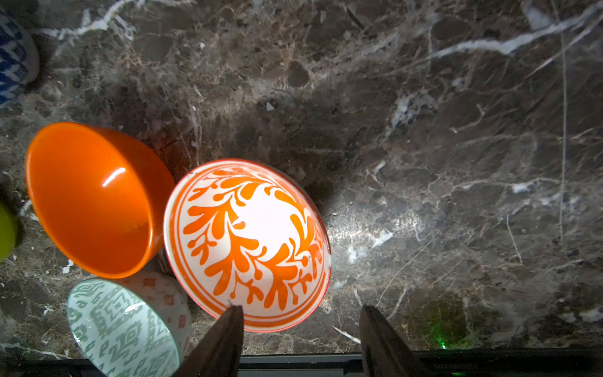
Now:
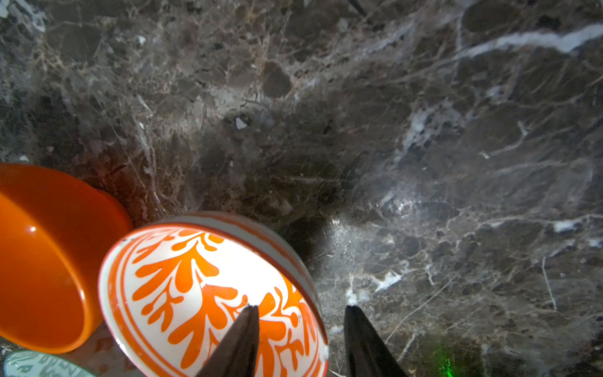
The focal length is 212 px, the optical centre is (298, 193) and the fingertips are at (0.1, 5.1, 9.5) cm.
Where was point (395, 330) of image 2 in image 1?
[389, 284]
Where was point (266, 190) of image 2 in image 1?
[286, 159]
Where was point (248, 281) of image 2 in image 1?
[268, 234]
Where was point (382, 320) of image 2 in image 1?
[377, 275]
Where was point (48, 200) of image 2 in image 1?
[132, 153]
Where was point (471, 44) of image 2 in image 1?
[438, 48]
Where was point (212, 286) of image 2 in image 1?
[239, 237]
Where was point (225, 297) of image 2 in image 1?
[249, 247]
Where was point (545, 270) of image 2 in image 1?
[509, 227]
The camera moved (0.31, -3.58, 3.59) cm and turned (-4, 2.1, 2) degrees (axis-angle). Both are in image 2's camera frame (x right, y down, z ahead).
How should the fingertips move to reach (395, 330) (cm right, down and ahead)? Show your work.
In image 1: (389, 284)
Lens distortion: small
Corrected for the turn = (389, 284) rotated by (4, -2.1, -2) degrees = (380, 263)
Shift in y = 263 - 330 = -67 px
Pixels from centre = 263 - 193 = 70 px
Depth = (focal length × move down - pixels from centre × move ahead) / shift = (212 × (-3.58) - 70 × 3.59) / (-67) = (-758.96 - 251.3) / (-67) = -1010.26 / (-67) = 15.1 cm
Right of the camera ≈ 7.0 cm
Down from the camera ≈ 9.1 cm
From the fingertips = (right, down, depth) - fingertips = (7.0, 9.1, 15.1) - (0.1, 5.1, 9.5) = (6.9, 4.0, 5.6) cm
Would closing now pinch that exact spot? no
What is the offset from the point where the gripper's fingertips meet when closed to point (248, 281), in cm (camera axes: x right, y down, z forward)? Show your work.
In image 1: (268, 234)
Lens distortion: small
Corrected for the turn = (268, 234) rotated by (4, -2.1, -2) degrees = (262, 220)
Shift in y = 220 - 281 = -61 px
Pixels from centre = 220 - 193 = 27 px
Depth = (focal length × move down - pixels from centre × move ahead) / shift = (212 × (-3.58) - 27 × 3.59) / (-61) = (-758.96 - 96.93) / (-61) = -855.89 / (-61) = 14.0 cm
Right of the camera ≈ -3.3 cm
Down from the camera ≈ 5.4 cm
From the fingertips = (right, down, depth) - fingertips = (-3.3, 5.4, 14.0) - (0.1, 5.1, 9.5) = (-3.4, 0.3, 4.5) cm
Would closing now pinch that exact spot? no
